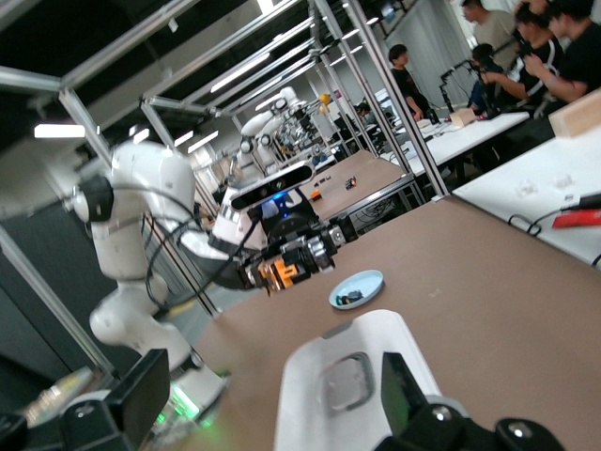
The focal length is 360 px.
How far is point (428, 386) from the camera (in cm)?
45.6
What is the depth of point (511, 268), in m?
0.842
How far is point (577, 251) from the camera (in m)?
0.773
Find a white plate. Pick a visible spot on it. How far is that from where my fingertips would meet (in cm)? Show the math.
Where the fingertips would meet: at (278, 359), depth ≈ 16.4 cm
White plate: at (366, 281), depth ≈ 113.5 cm
Ahead = object depth - fingertip depth = 113.5 - 16.4 = 97.1 cm
Right of the fingertips ≈ 21.0 cm
Down from the fingertips ≈ 11.0 cm
Straight-line distance = √(ahead² + right² + down²) = √(97.1² + 21.0² + 11.0²) = 100.0 cm
